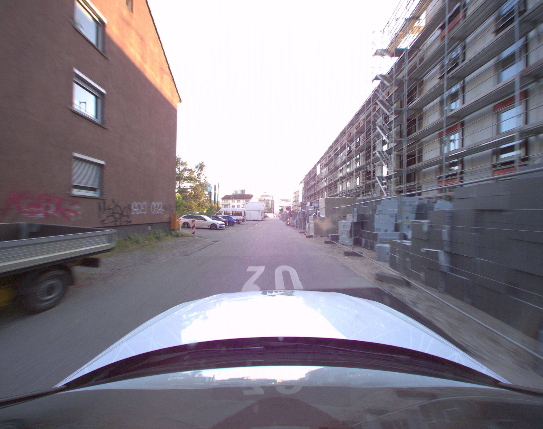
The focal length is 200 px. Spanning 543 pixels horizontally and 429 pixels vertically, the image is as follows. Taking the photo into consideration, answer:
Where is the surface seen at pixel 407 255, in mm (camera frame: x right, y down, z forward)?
(3367, 1055, 5163)

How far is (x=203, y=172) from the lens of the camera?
225ft

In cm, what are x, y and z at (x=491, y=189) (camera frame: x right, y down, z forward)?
(330, -36, 310)

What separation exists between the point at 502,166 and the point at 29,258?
14.5m

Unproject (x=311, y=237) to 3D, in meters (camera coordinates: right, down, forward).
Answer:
(2.51, 1.66, 14.16)

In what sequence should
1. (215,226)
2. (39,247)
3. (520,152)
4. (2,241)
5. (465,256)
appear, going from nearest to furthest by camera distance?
1. (2,241)
2. (39,247)
3. (465,256)
4. (520,152)
5. (215,226)

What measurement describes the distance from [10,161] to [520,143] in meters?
16.9

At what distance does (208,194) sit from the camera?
225 ft

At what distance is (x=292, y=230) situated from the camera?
20.6 m

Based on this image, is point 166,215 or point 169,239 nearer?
point 169,239

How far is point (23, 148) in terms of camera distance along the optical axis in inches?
212

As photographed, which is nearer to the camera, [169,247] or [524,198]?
[524,198]

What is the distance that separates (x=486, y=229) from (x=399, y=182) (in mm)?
15298

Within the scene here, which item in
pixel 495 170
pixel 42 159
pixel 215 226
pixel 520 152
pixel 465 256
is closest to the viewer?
pixel 465 256

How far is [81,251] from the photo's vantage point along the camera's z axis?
12.6 feet

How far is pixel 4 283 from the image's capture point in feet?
9.86

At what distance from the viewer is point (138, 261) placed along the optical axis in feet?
22.1

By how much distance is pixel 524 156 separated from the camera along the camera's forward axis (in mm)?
7989

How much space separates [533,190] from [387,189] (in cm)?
1403

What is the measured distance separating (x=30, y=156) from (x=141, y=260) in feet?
13.2

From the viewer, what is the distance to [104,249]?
14.6 feet

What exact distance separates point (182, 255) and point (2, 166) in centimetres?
512
